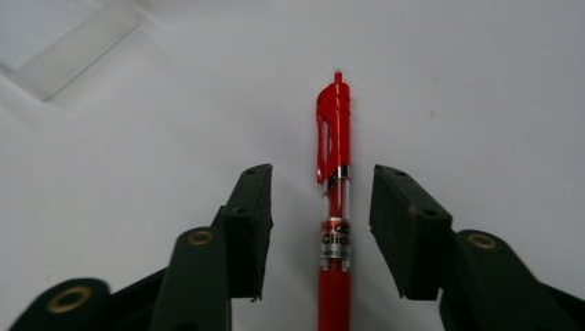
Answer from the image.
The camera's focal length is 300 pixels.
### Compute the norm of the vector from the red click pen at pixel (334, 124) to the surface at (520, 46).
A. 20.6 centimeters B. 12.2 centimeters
B

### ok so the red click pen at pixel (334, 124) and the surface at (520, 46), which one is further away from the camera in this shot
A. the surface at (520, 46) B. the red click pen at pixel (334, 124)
A

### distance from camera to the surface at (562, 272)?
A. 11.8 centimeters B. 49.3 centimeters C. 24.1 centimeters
A

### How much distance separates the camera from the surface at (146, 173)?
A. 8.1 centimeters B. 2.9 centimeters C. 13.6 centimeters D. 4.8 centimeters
C

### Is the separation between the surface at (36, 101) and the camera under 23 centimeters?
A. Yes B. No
A

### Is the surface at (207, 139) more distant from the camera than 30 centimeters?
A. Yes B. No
B

